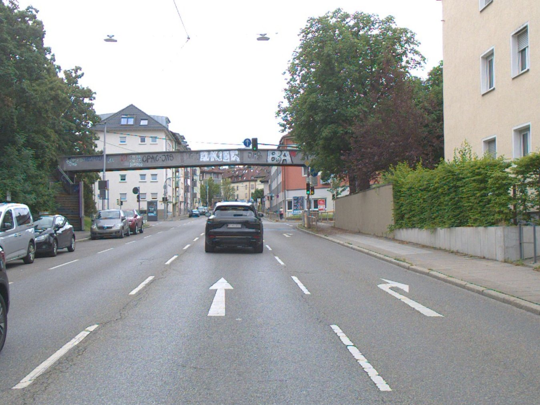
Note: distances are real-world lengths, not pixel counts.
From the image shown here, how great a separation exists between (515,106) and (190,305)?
48.6 ft

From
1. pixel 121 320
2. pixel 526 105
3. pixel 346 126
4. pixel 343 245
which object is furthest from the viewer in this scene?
pixel 346 126

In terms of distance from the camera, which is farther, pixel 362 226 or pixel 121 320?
pixel 362 226

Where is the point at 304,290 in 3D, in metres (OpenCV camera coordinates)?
(0.63, 1.54, 11.86)

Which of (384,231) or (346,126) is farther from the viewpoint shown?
(346,126)

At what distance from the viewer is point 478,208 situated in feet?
59.4

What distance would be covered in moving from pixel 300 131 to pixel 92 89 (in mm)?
29100

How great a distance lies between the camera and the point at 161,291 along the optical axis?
1198 centimetres

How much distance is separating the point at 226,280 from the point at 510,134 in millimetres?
12240

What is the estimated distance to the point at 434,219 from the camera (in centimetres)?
2208

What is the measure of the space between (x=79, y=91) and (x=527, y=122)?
48355 mm

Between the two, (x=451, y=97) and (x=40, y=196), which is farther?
(x=40, y=196)

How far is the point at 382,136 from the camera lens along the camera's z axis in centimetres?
3158

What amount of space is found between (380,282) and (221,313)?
4942 mm

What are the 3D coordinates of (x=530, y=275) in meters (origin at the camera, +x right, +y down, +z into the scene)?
(5.33, 1.42, 13.37)

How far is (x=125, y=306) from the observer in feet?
33.1

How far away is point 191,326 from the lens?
838 centimetres

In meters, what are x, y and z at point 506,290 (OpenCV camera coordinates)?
(4.11, 1.46, 11.37)

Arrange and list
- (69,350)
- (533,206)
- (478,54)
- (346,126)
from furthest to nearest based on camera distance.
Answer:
(346,126) → (478,54) → (533,206) → (69,350)

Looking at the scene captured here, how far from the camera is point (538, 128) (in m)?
19.3

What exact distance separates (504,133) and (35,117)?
2608cm

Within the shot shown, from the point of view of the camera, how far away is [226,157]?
5419cm

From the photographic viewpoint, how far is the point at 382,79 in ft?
105
